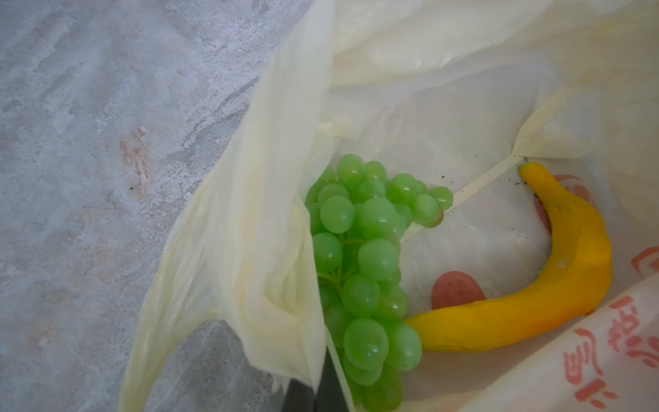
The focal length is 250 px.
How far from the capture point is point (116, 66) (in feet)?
0.663

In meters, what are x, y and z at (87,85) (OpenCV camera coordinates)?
(-0.194, -0.090, 0.191)

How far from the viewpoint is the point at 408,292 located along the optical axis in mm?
177

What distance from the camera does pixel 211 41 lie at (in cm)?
22.9

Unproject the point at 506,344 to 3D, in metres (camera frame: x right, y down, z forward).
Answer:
(0.109, 0.080, 0.157)

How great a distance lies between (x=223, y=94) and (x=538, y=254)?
28.8 centimetres

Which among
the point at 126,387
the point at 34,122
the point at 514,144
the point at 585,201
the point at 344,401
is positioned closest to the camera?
the point at 344,401

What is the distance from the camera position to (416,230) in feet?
0.640

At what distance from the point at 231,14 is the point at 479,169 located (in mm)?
275

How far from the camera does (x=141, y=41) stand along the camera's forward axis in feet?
0.708

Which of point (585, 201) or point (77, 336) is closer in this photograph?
point (77, 336)

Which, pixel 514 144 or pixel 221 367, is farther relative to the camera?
pixel 514 144

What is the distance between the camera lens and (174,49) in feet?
0.718

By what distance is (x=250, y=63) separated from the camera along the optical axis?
228 mm

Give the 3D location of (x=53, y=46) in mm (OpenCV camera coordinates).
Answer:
(-231, -125, 199)

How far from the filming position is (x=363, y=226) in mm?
124

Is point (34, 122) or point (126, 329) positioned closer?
point (126, 329)

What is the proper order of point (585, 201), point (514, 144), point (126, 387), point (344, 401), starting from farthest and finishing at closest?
point (514, 144) > point (585, 201) > point (126, 387) > point (344, 401)

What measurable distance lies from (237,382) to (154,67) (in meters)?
0.239

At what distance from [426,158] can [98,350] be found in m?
0.259

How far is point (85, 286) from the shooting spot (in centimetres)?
14.2

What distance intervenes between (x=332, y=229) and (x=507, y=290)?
6.02 inches

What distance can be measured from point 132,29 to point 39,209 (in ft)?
0.546
